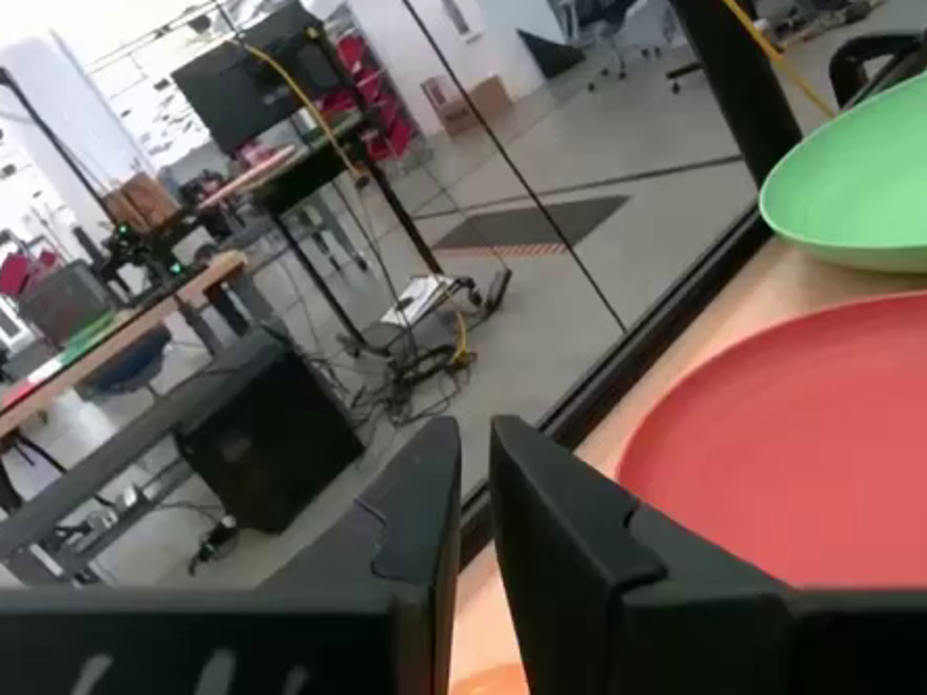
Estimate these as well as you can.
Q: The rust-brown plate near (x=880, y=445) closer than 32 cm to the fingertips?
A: yes
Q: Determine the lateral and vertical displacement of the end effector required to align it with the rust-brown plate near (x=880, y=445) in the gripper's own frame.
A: right by 16.3 cm and down by 7.5 cm
